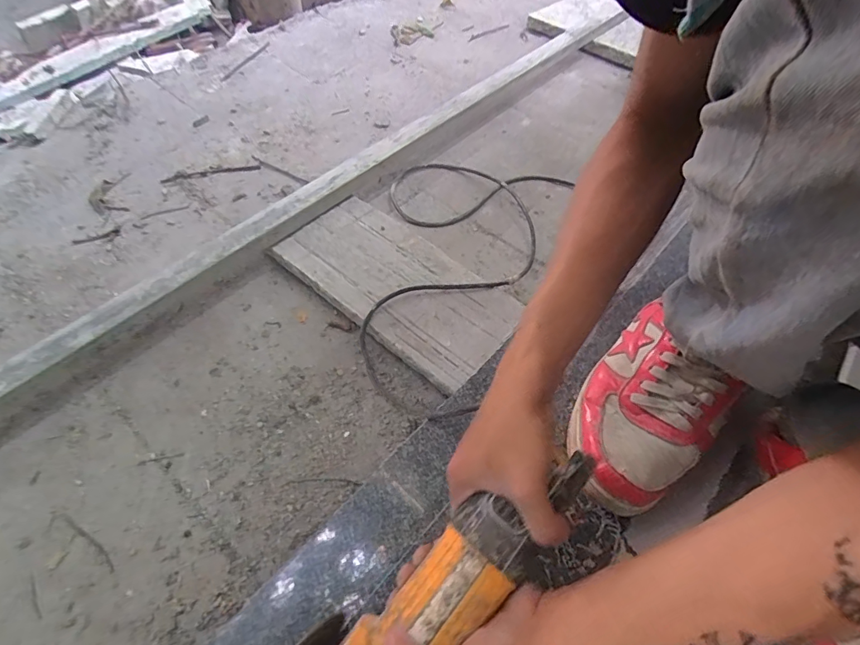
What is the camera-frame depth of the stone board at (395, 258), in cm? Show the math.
Edges: (316, 218), (490, 356)
Actual size across the line of sight ≈ 29.2 cm
Size in pixels = sqrt((490 - 316)^2 + (356 - 218)^2) = 222 px
Focal length ≈ 430 px
Distance = focal length * actual size / size in pixels = 430 * 29.2 / 222 = 56.6 cm
